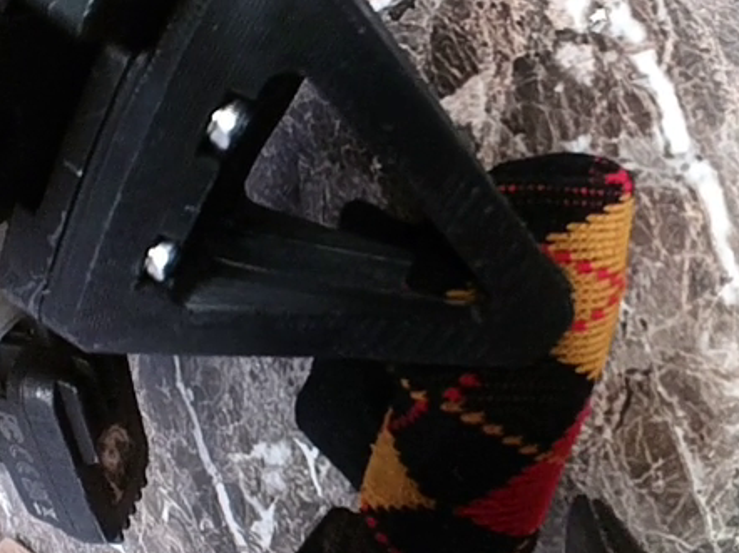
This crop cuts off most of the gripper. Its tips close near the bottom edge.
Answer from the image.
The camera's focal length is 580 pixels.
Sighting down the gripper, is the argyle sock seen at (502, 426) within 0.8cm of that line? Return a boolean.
False
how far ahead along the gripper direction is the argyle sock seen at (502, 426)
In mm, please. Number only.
8
